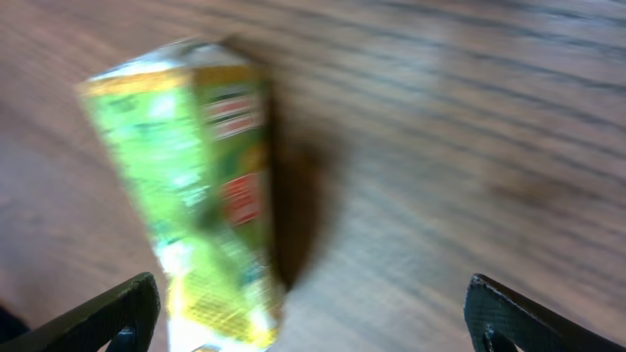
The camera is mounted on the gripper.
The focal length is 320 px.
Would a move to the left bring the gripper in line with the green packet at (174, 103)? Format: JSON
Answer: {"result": true}
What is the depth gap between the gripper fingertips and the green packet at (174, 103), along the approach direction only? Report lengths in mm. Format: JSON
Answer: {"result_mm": 27}
